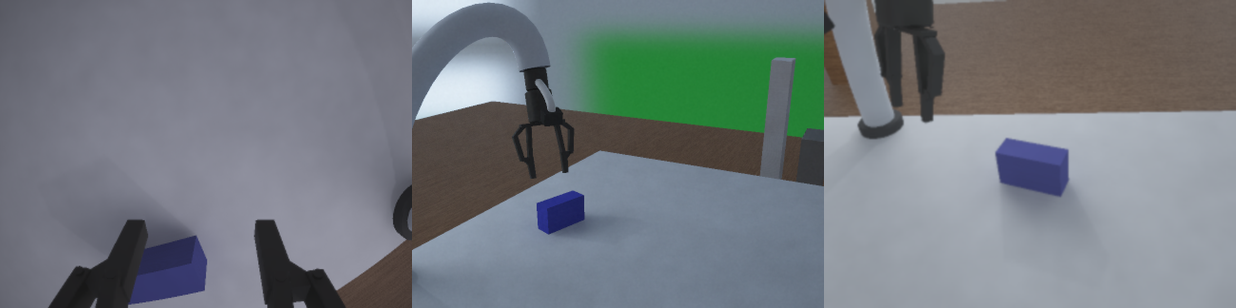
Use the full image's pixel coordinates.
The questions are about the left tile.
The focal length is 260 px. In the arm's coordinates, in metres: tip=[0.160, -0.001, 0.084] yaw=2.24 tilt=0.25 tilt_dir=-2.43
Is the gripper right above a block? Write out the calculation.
Block: at (170, 272)
Going straight down, the gripper lands at: (212, 157)
Gap right in the image: about -0.046 m
Gap up in the image: about -0.114 m
Image right, in the arm's axes = (cos(yaw), sin(yaw)) = (cos(2.24), sin(2.24)) = (-0.620, 0.784)
Image up, in the arm's axes = (-sin(yaw), cos(yaw)) = (-0.784, -0.620)
Move = gap right * image right + gap up * image up = -0.046 * (-0.620, 0.784) + (-0.114) * (-0.784, -0.620) = (0.118, 0.035) m
New position = tip + move = (0.160, -0.001) + (0.118, 0.035) = (0.278, 0.034) m
Length of the move = sqrt(0.118^2 + 0.035^2) = 0.123 m
Lined up (within 0.02 m)? 0.123 >= 0.02, so no
